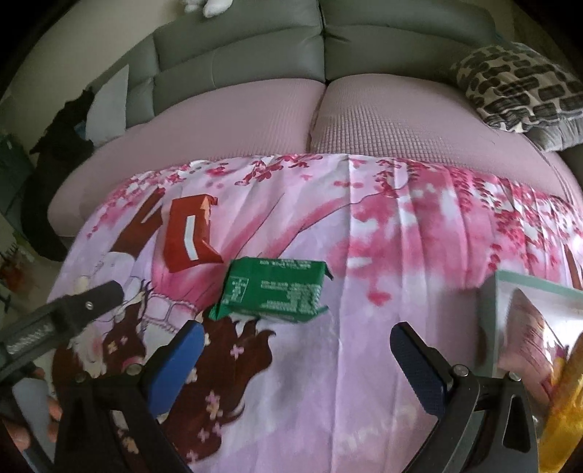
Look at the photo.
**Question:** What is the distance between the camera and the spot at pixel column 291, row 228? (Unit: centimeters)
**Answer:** 19.9 cm

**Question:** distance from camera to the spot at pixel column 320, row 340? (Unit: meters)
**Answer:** 0.145 m

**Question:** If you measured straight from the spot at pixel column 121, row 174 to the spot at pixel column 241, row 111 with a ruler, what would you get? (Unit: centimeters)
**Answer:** 33.7 cm

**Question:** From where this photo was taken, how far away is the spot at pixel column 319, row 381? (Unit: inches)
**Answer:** 5.1 in

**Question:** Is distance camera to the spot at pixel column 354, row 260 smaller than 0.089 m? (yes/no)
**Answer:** no

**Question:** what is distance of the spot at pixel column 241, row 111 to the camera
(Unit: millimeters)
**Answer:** 424 mm

